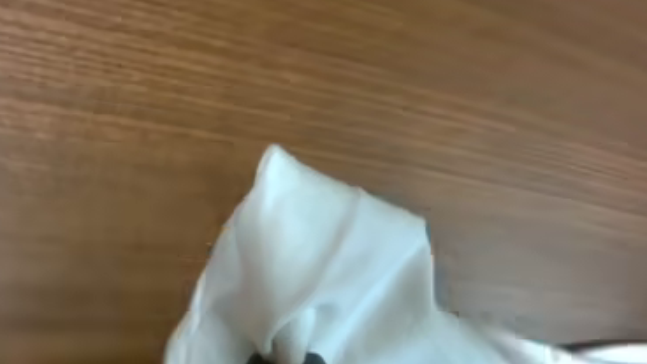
Estimate the distance between the camera and the spot at (512, 347). In mm, please. No need to be exact.

230 mm.

Can you tell how far the spot at (171, 192) is from the camera (mm)? No need to be exact.

178 mm.

Roughly how far is the spot at (617, 81) from the spot at (171, 192) in the actual scene (mm)? No need to be exact.

208 mm.

Say the depth of the spot at (523, 74). In mm, please. No need to be exact.

242 mm.

how far behind the spot at (21, 153), depth-wise, is the spot at (236, 164) (mm)? No need to be exact.

28 mm.

Does the gap between the lens and the spot at (231, 215) exceed 100 mm?

Yes.

